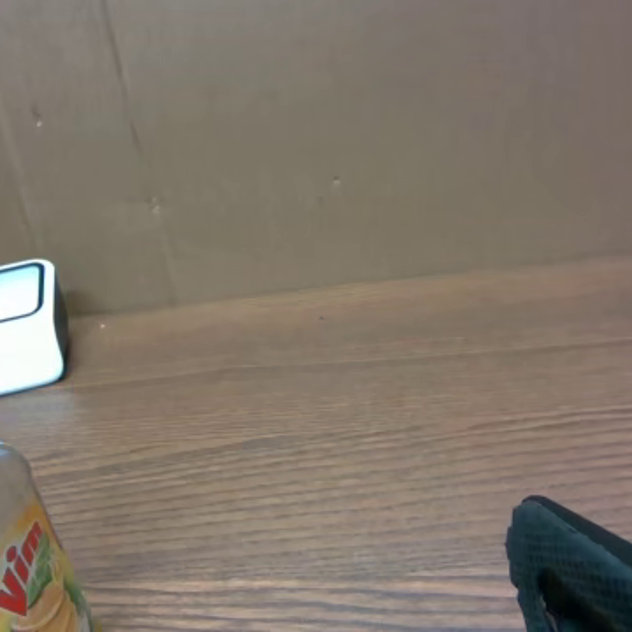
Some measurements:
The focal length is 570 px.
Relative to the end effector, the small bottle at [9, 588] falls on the left.
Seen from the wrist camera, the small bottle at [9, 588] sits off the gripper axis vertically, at 4.3 in down.
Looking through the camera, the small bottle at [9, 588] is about 8.3 in away.
